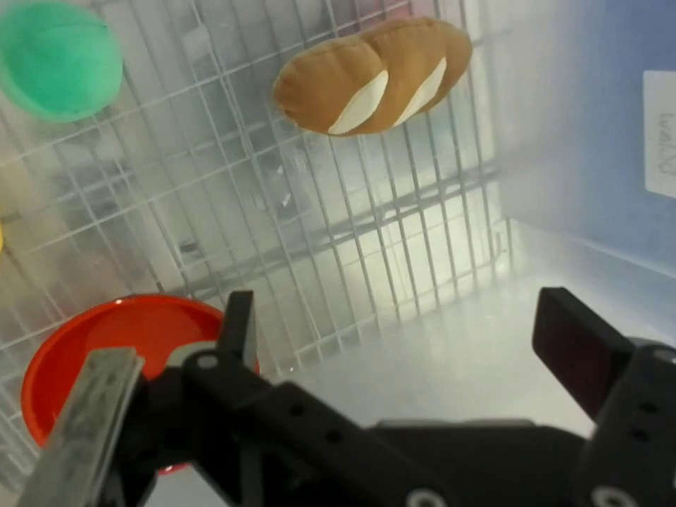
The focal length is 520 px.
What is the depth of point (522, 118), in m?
0.384
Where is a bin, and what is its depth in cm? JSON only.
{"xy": [601, 141], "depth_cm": 32.1}
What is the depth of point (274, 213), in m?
0.395
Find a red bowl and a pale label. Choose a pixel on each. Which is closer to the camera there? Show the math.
Red bowl: at (151, 327), depth: about 38.0 cm
Pale label: at (668, 134), depth: about 27.7 cm
Comparison: 27.7 < 38.0
Closer to the camera: pale label
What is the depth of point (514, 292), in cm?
49.6
